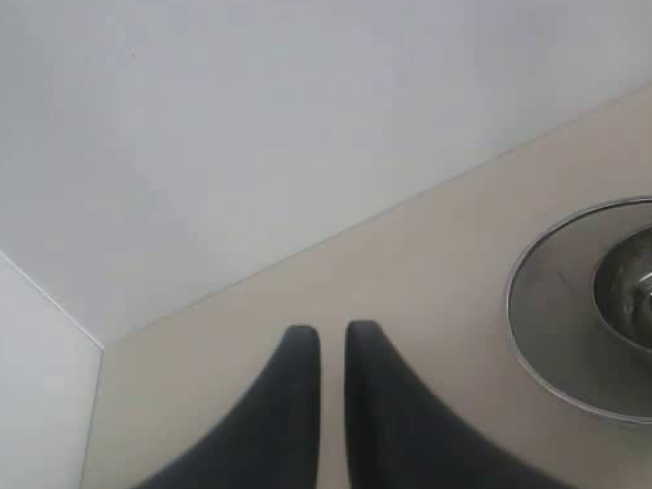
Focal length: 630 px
the strainer located at (650, 331) camera distance	49.0 cm.
the point at (519, 283)-the point at (570, 181) closer to camera	The point at (519, 283).
sensor-to-point at (411, 280) distance	67.4 cm.
distance the strainer located at (650, 331) to the point at (602, 136)	28.6 cm.
the point at (587, 352) distance from lens	50.7 cm.
depth to the point at (42, 185)	69.3 cm.
